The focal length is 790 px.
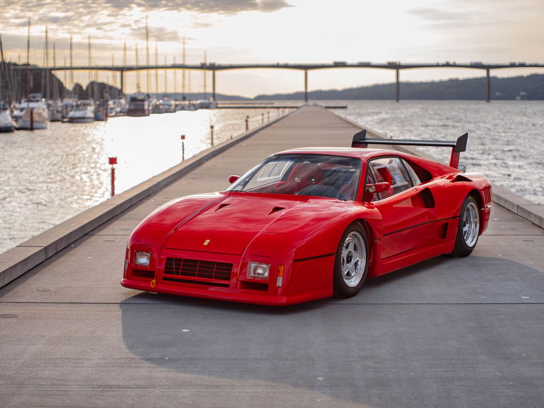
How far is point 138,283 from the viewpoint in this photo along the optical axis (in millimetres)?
6795

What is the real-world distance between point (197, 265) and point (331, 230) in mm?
1144

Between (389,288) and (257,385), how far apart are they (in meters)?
2.87

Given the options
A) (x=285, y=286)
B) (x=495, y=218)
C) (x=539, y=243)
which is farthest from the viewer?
(x=495, y=218)

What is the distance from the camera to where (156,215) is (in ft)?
23.5

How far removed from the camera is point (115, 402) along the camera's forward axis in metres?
4.49

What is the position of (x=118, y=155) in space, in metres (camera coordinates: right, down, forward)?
(-7.26, -2.27, 37.60)

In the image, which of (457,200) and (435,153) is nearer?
(457,200)

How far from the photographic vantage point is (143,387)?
4.75m

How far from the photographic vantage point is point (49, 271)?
8.12 meters

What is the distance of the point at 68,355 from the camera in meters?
5.36

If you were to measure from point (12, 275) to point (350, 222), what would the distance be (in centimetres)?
329

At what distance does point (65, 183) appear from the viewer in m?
25.5

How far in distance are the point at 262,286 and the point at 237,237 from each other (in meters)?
0.48

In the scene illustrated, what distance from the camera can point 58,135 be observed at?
62.7 meters

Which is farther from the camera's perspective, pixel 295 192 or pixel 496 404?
pixel 295 192

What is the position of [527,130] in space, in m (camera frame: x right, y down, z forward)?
(23.59, -6.81, 72.61)

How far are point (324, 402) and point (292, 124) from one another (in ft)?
163

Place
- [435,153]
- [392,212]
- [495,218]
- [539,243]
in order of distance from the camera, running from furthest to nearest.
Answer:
1. [435,153]
2. [495,218]
3. [539,243]
4. [392,212]

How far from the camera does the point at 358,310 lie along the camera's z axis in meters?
6.54

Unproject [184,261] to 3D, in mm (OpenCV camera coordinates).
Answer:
(-722, 474, 6577)

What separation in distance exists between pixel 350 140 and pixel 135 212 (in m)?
20.5

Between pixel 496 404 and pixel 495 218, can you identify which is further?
pixel 495 218
